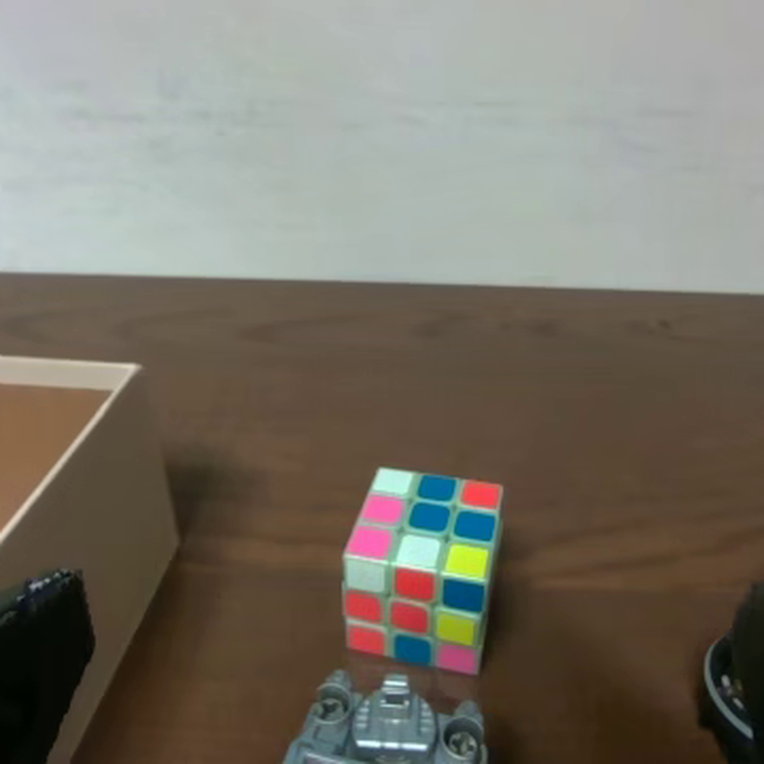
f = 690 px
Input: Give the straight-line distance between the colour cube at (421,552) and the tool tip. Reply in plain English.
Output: 0.167 m away.
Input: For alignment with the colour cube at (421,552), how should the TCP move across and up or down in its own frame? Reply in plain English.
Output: It's 0.006 m to the right and 0.096 m down.
